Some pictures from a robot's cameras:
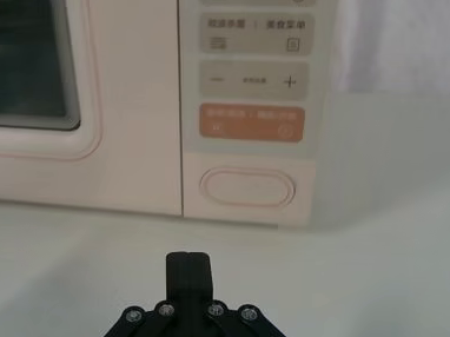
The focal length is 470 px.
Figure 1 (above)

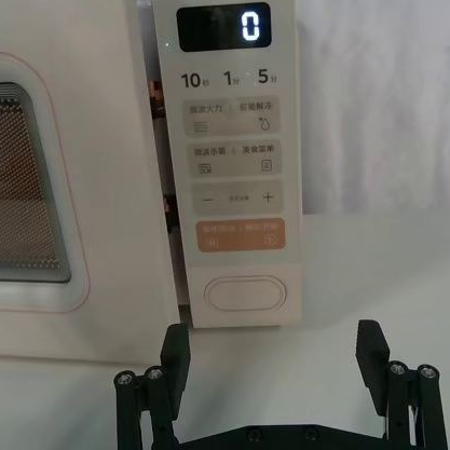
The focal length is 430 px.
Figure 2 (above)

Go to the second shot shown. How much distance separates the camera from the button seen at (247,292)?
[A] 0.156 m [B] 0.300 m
[B] 0.300 m
